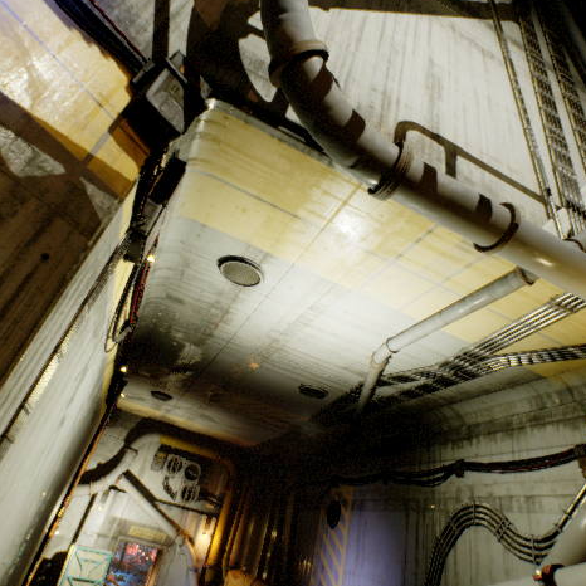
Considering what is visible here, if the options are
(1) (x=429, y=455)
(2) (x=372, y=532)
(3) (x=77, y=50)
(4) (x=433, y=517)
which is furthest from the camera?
(2) (x=372, y=532)

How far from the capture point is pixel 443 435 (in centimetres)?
1055

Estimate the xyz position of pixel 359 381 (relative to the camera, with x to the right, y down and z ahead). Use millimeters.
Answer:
(1662, 2191, 10169)

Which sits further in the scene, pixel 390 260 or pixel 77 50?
pixel 390 260

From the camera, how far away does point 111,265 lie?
12.6ft

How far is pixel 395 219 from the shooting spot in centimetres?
528

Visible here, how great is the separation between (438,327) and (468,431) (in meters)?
4.49

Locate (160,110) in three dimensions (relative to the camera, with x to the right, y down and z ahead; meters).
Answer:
(-1.11, -1.54, 3.32)

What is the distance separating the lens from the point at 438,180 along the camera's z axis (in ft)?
13.6

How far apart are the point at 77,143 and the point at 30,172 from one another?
0.46m

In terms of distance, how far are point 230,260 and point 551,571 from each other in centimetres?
660

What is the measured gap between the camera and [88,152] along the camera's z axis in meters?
3.12

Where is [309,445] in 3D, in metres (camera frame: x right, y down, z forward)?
(0.72, 6.24, 16.92)

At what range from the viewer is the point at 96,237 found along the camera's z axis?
3113 mm

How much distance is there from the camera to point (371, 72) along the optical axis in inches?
224

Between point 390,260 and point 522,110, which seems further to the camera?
point 522,110

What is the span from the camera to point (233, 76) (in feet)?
14.5

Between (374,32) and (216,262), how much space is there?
15.1 ft

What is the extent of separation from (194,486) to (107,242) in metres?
17.6

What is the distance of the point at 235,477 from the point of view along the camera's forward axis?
19.2 meters

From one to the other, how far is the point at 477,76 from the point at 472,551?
9.46 m

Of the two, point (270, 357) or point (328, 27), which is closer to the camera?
point (328, 27)

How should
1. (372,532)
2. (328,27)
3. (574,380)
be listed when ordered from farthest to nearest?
(372,532) > (574,380) > (328,27)
